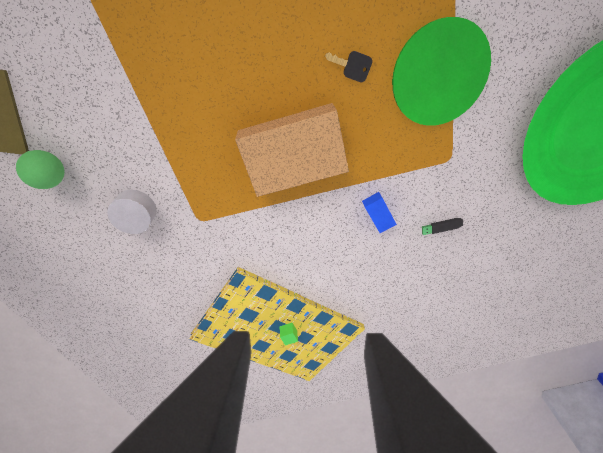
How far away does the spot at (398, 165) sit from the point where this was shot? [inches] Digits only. 15.9
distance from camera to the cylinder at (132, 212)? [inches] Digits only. 15.3
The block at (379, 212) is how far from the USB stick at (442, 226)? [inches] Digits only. 3.7
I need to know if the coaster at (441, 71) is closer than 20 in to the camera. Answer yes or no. yes
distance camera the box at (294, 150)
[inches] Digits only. 13.9
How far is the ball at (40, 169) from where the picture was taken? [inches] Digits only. 13.6
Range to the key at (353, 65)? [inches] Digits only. 13.5
